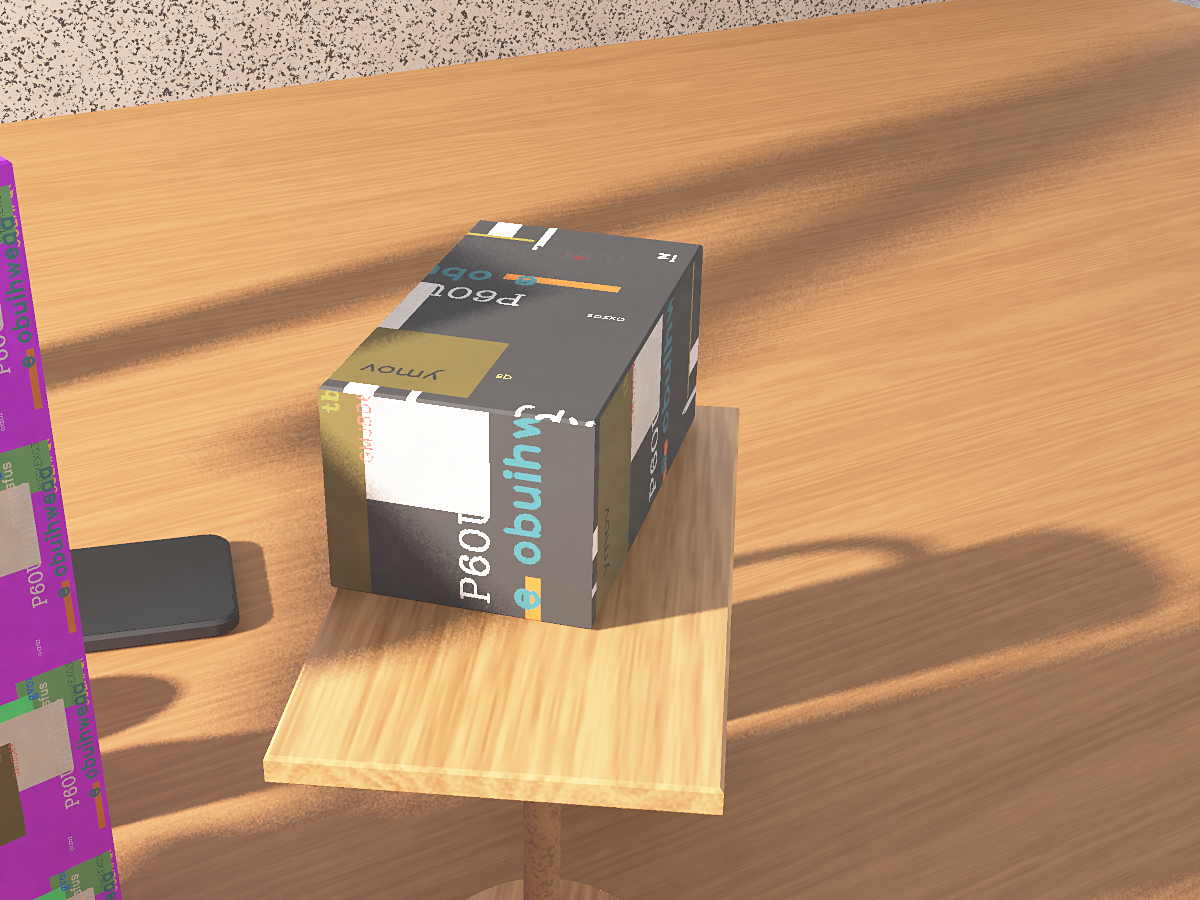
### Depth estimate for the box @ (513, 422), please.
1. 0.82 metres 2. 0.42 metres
2

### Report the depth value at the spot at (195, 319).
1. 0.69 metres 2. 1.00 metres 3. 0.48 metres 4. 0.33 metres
2

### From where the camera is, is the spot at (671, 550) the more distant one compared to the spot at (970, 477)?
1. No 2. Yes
1

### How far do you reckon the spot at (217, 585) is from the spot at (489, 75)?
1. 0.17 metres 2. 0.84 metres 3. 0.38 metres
2

